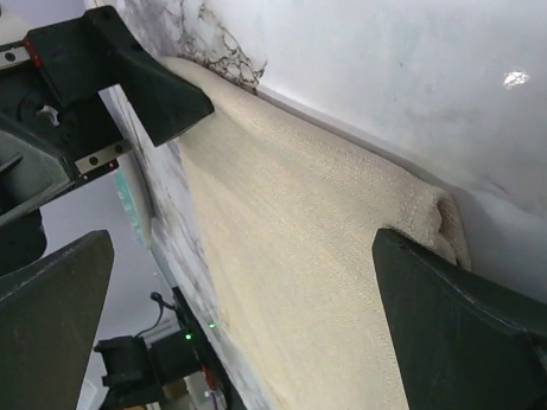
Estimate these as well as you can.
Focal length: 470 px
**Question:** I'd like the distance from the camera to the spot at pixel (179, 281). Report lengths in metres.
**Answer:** 0.670 meters

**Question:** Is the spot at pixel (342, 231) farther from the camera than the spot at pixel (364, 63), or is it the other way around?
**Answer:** the spot at pixel (342, 231)

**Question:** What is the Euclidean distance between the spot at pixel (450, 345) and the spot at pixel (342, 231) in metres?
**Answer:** 0.080 meters

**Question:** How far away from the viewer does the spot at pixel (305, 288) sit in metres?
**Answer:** 0.222 meters

